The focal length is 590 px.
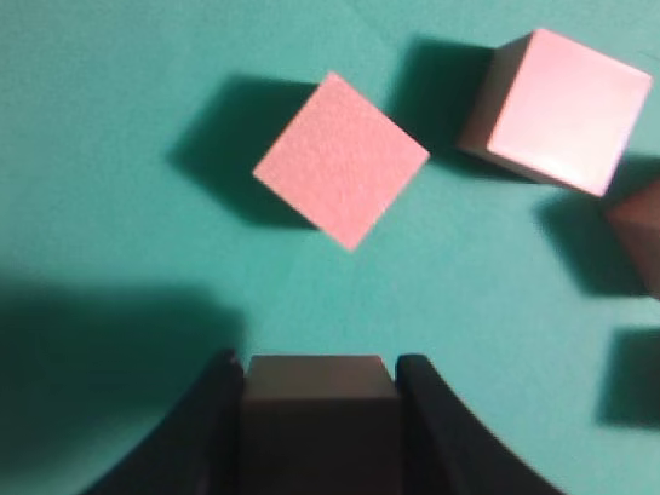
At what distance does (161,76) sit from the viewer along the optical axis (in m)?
0.163

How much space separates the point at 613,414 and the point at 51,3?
0.202 metres

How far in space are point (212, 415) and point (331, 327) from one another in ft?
0.290

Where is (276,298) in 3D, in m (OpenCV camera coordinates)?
(-0.016, 0.015, 0.175)

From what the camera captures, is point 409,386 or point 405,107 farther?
point 405,107

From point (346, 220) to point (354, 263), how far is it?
0.034 meters

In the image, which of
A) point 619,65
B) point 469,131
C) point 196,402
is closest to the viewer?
point 196,402

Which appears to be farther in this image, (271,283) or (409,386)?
(271,283)

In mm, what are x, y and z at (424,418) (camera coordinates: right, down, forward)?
(14, 26, 92)

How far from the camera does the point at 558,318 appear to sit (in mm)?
181

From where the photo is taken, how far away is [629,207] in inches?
6.76

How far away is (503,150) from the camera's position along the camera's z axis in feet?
0.466

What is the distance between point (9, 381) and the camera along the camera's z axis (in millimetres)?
174

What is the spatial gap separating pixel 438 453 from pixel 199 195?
109 mm

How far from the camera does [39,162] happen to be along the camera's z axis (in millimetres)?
165

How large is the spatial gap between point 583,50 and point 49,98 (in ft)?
0.456

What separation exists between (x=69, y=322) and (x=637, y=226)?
16.0 cm

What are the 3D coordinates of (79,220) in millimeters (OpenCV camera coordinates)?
(-71, -8, 168)

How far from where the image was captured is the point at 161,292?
0.565 feet

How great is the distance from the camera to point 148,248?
0.170 m

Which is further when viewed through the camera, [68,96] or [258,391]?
[68,96]

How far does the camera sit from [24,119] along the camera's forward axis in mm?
163

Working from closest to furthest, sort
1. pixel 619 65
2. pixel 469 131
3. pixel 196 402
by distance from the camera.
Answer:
pixel 196 402, pixel 619 65, pixel 469 131
